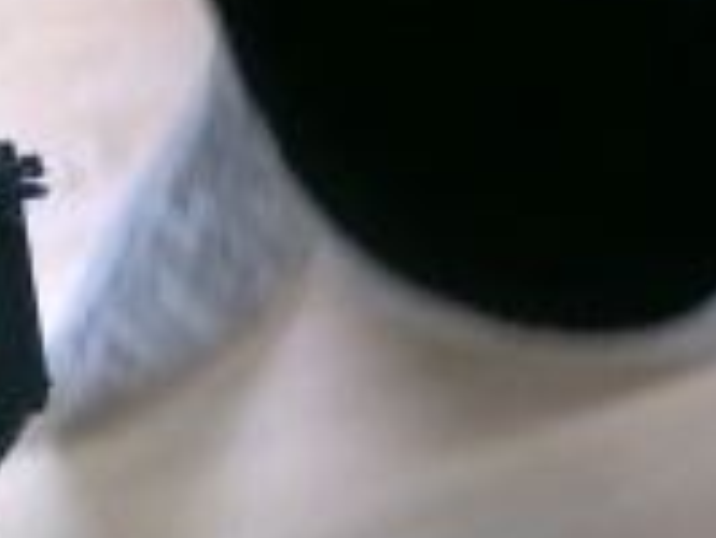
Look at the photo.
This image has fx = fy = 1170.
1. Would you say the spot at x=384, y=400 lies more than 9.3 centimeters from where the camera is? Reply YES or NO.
YES
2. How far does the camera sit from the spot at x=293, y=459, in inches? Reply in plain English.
The spot at x=293, y=459 lies at roughly 7.9 inches from the camera.
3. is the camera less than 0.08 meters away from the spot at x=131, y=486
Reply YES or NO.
NO
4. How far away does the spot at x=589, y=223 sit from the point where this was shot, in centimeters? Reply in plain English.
The camera sees the spot at x=589, y=223 at a depth of 13.0 centimeters.
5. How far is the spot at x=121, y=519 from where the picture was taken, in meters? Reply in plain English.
The range from the camera to the spot at x=121, y=519 is 0.199 meters.
